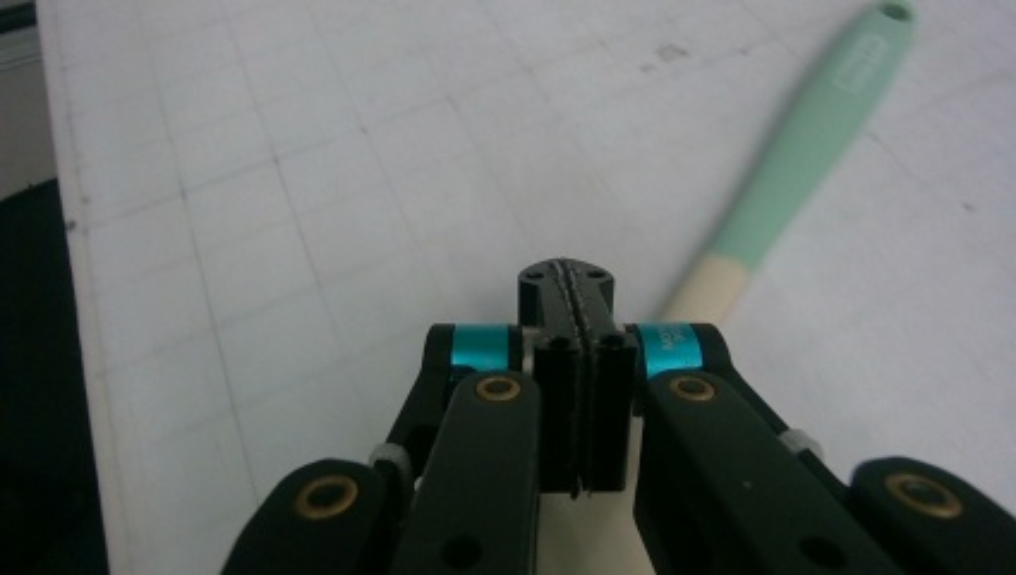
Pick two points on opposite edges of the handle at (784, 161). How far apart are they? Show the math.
Real size: about 1.7 cm
Edges: (761, 146), (819, 185)
Apparent size = sqrt((819 - 761)^2 + (185 - 146)^2) = 70 px
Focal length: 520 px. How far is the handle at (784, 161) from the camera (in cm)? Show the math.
Depth = focal length * real size / apparent size = 520 * 1.7 / 70 = 12.6 cm
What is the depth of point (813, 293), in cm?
11.5
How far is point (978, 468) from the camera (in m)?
0.098
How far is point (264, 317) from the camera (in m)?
0.114
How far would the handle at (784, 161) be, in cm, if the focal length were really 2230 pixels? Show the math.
Depth = focal length * real size / apparent size = 2230 * 1.7 / 70 = 54.2 cm
